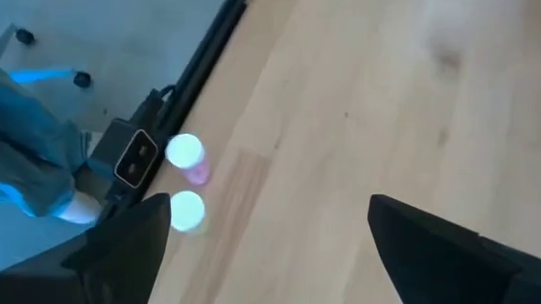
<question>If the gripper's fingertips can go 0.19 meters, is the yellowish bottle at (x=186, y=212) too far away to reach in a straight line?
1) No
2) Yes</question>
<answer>1</answer>
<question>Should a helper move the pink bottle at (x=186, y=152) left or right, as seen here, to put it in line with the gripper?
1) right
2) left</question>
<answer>1</answer>
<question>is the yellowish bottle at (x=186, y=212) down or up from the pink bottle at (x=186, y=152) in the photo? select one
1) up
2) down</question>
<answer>2</answer>
